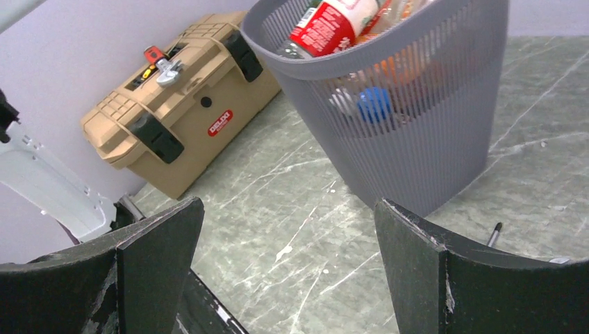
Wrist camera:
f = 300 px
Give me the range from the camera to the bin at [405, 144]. Around 12.4 in
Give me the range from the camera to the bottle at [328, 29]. Around 12.8 in
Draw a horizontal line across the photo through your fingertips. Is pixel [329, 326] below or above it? Below
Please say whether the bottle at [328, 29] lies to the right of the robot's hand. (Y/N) Y
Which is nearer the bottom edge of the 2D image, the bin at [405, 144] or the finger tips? The finger tips
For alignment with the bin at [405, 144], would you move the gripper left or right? Right
